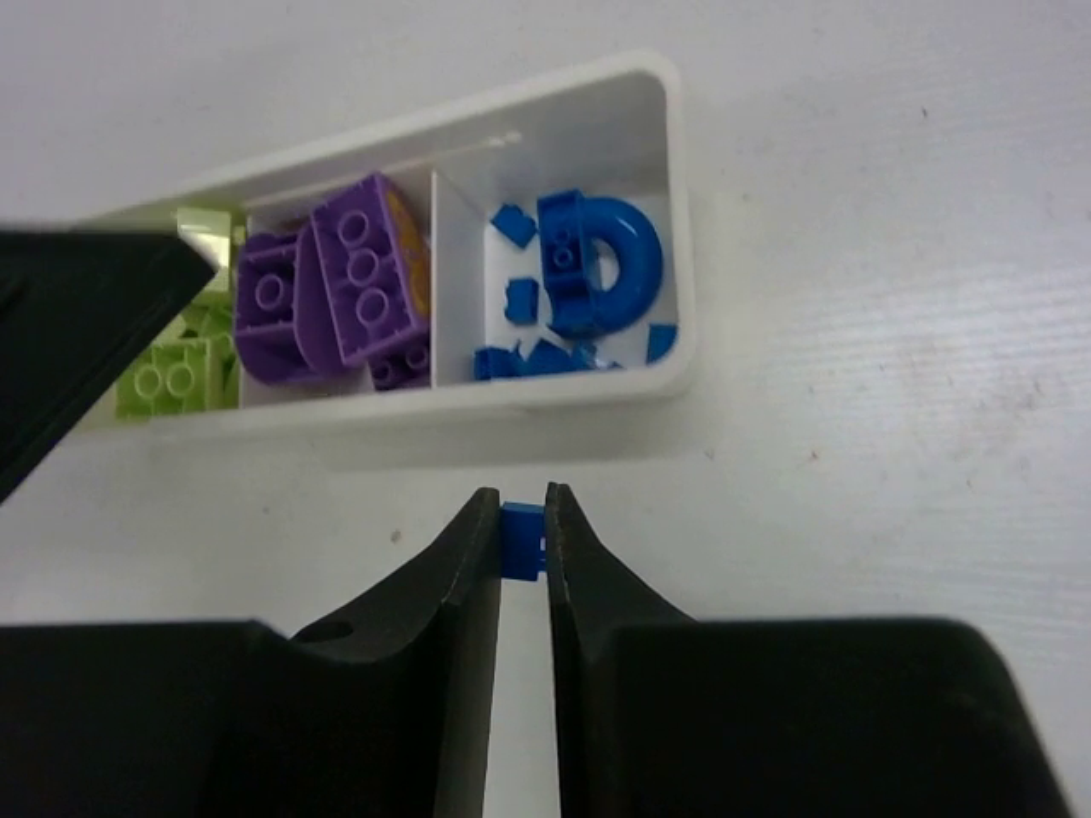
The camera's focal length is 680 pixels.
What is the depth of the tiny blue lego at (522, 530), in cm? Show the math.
Real span ≈ 1.6 cm
Edge pixels: (522, 503), (522, 580)
Apparent span = 580 − 503 = 77 px
Depth = focal length × real span ÷ apparent span = 680 × 1.6 ÷ 77 = 14.1 cm
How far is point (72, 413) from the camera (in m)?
0.13
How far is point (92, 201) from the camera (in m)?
0.37
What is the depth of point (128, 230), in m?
0.14
